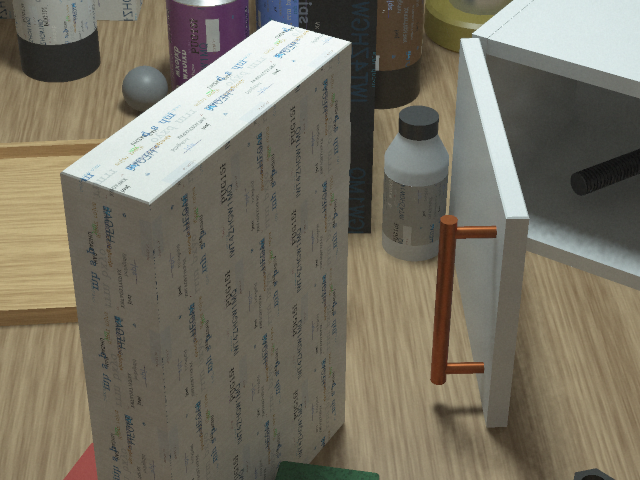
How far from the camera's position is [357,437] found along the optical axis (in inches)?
36.82

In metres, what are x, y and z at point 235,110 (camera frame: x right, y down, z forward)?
(-0.043, -0.066, 0.719)

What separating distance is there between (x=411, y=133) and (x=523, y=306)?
154mm

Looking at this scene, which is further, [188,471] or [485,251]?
[485,251]

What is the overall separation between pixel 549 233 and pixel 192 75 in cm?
36.6

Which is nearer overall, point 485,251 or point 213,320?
point 213,320

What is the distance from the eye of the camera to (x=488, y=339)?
921 mm

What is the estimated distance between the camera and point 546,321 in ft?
3.401

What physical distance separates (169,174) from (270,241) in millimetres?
114

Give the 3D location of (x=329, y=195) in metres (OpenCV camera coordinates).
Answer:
(0.006, -0.026, 0.817)

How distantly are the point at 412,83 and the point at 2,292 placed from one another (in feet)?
1.439

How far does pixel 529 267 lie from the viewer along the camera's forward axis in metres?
1.091

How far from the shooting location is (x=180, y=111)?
2.355 feet

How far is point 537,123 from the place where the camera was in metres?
1.179

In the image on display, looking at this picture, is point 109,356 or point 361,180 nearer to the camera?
point 109,356

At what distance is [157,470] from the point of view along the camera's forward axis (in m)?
0.754

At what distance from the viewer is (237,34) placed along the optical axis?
4.118 ft
